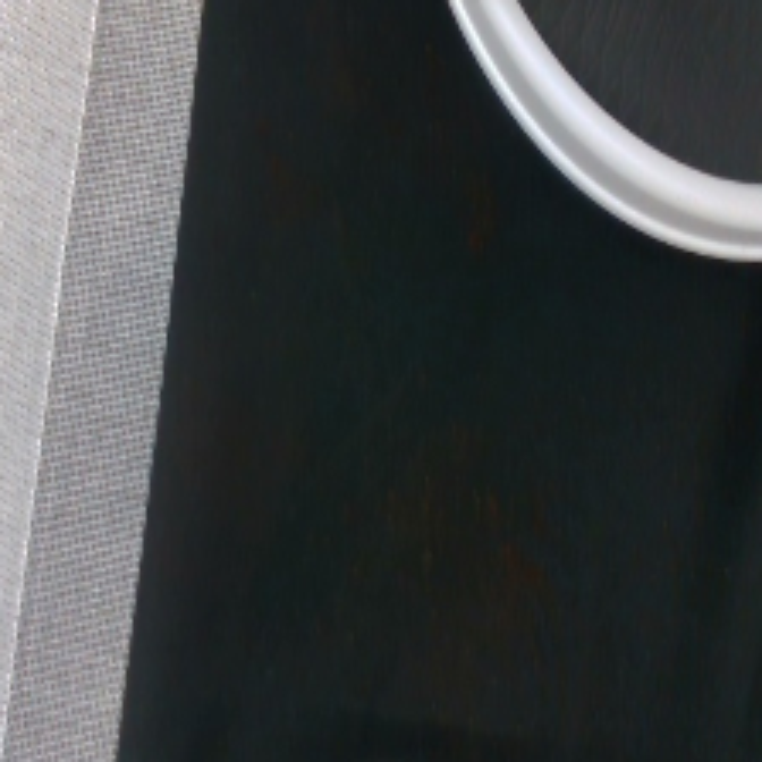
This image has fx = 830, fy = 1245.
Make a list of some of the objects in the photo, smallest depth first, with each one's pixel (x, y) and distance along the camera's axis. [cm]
gray woven fabric: [93, 100]; 34.2 cm
white oval frame: [641, 185]; 34.5 cm

